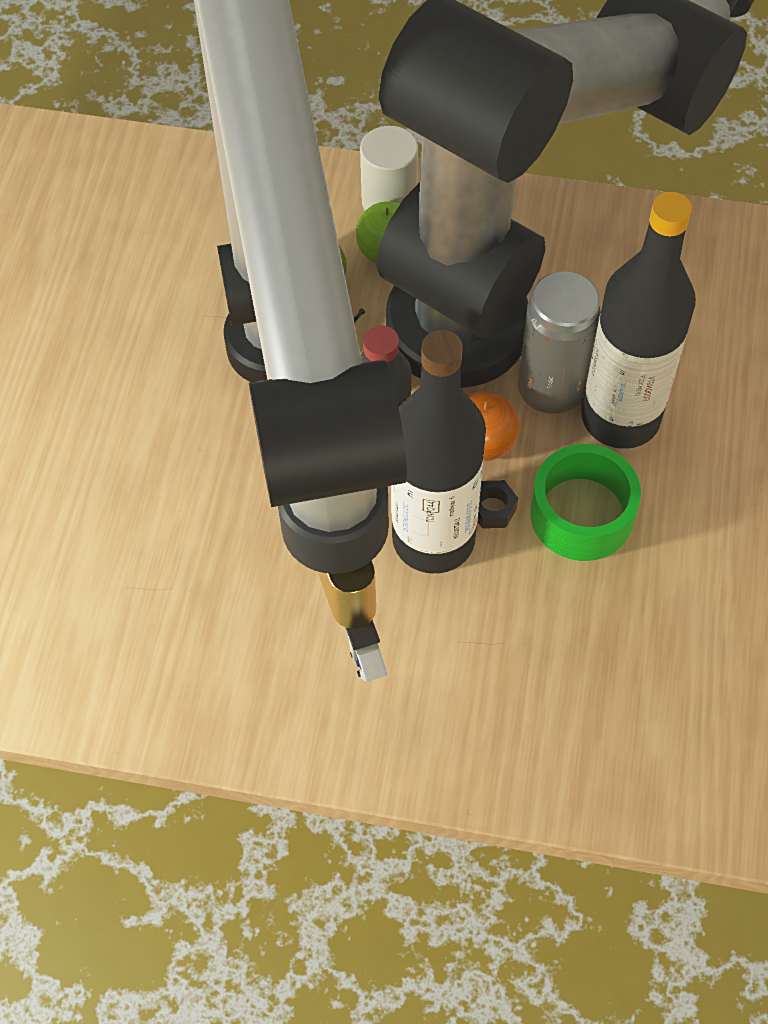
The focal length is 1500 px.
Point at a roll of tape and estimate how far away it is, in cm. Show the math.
Location: (596, 470)
Endpoints: (576, 559), (595, 445)
Apparent size = √((595 − 576)² + (559 − 445)²) = 116 px
True size ≈ 10.4 cm
Depth = focal length × true size ÷ apparent size = 1500 × 10.4 ÷ 116 = 134.5 cm
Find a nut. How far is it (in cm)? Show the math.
Location: (501, 494)
Endpoints: (495, 527), (500, 480)
Apparent size = √((500 − 495)² + (527 − 480)²) = 47 px
True size ≈ 4.4 cm
Depth = focal length × true size ÷ apparent size = 1500 × 4.4 ÷ 47 = 140.4 cm
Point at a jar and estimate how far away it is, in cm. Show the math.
Location: (558, 341)
Endpoints: (524, 337), (593, 347)
Apparent size = √((593 − 524)² + (347 − 337)²) = 70 px
True size ≈ 6.2 cm
Depth = focal length × true size ÷ apparent size = 1500 × 6.2 ÷ 70 = 132.9 cm
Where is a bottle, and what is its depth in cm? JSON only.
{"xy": [439, 464], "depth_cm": 117.6}
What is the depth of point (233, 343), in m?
1.421
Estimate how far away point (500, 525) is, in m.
1.360
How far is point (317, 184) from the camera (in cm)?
89.5
